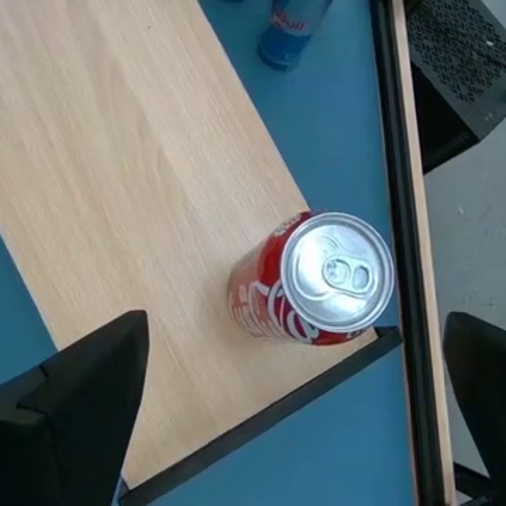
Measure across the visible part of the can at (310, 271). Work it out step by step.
Physical size ~ 6.0 cm
Edges: (310, 211), (310, 343)
Size in pixels = 343 - 211 = 132 px
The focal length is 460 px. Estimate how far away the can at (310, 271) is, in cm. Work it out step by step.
Distance from the camera = focal length * physical size / size in pixels = 460 * 6.0 / 132 = 20.9 cm
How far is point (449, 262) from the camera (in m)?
1.40
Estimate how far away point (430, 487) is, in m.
0.46
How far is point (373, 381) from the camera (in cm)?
47.5
